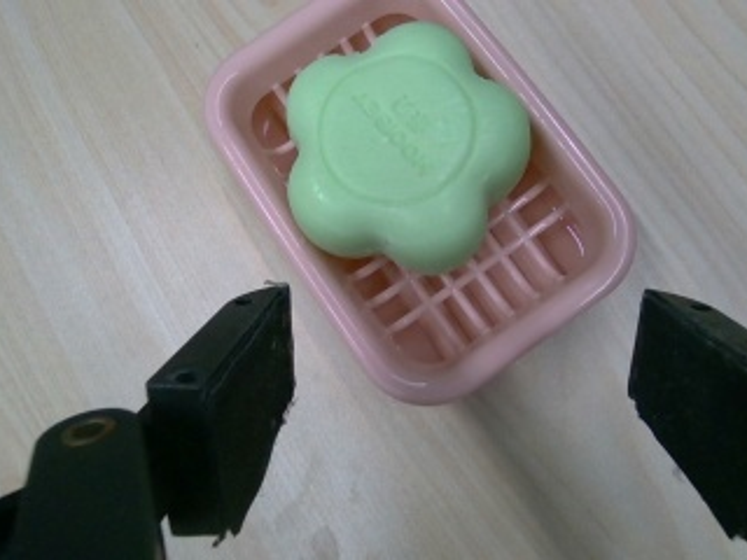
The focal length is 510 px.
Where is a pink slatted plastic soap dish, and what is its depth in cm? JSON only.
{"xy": [435, 330], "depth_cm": 15.5}
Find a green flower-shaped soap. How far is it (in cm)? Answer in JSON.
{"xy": [412, 131], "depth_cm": 12.1}
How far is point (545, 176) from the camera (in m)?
0.153
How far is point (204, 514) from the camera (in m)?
0.069
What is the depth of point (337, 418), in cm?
16.5
